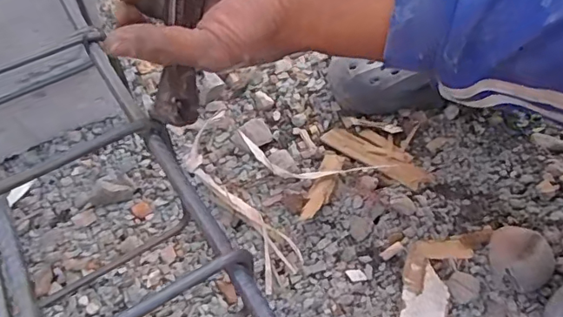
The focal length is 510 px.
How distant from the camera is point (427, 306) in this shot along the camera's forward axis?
1.500ft

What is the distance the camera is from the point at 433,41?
0.275 metres

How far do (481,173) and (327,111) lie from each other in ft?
0.642

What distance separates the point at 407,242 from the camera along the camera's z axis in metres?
0.510

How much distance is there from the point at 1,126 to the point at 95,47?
23.9cm

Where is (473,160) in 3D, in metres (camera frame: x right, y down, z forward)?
(0.219, 0.002, 0.577)

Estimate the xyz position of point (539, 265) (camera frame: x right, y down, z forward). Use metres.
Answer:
(0.239, 0.099, 0.468)

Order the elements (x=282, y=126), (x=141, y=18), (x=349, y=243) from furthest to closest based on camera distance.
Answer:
(x=282, y=126) > (x=349, y=243) > (x=141, y=18)

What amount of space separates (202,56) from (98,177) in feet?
1.124

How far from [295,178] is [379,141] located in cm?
11.7

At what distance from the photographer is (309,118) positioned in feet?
2.065

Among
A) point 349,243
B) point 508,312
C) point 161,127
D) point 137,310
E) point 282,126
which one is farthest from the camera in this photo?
point 282,126

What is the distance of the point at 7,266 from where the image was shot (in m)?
0.273

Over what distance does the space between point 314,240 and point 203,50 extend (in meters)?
0.291

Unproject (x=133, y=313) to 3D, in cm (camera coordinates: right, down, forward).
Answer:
(-7.1, 7.4, 24.2)

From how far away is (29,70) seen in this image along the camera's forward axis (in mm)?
535

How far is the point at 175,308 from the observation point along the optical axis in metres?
0.469

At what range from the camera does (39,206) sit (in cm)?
54.9

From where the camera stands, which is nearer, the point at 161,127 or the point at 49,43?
the point at 161,127

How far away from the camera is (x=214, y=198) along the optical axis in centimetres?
54.9

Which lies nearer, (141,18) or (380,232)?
(141,18)

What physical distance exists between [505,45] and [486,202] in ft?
1.031
